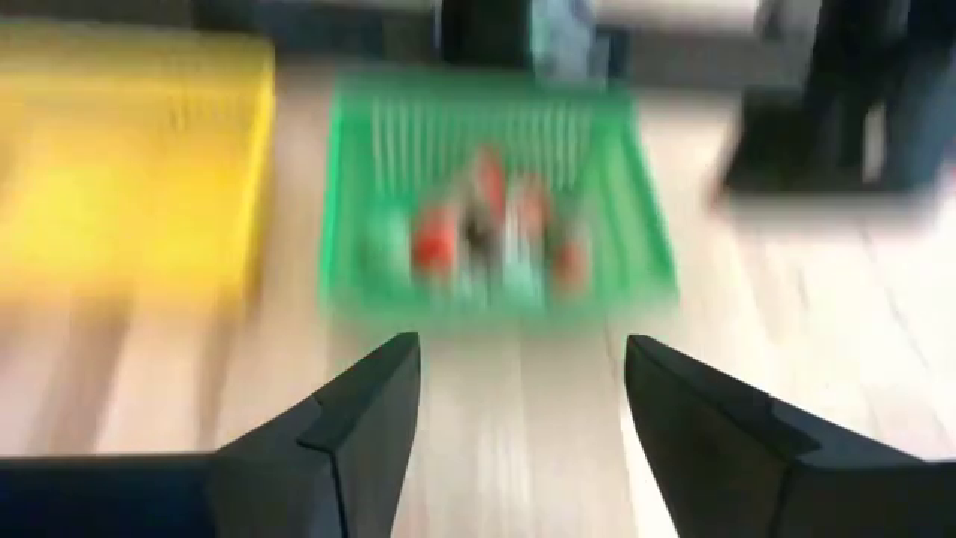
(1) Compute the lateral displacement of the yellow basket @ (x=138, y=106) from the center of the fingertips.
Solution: 191mm to the left
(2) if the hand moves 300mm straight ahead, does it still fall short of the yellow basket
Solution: Nope
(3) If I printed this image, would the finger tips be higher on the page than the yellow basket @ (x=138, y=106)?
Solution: Nope
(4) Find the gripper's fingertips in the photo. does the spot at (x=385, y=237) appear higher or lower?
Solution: Higher
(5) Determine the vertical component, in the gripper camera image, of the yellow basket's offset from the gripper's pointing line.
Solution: 48mm up
